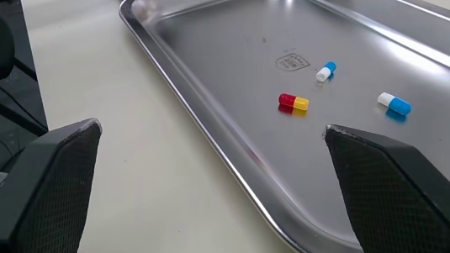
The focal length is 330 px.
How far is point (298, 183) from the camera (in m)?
0.167
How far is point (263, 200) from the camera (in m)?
0.135
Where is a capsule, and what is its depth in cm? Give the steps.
Location: (290, 100)
Edge pixels: (278, 97), (307, 105)
Size in the image = sqrt((307 - 278)^2 + (105 - 97)^2) = 30 px
Physical size ≈ 1.9 cm
Distance from the camera = focal length * physical size / size in the image = 330 * 1.9 / 30 = 20.9 cm
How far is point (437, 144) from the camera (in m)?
0.177
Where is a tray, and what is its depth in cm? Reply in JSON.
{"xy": [235, 37], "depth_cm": 28.5}
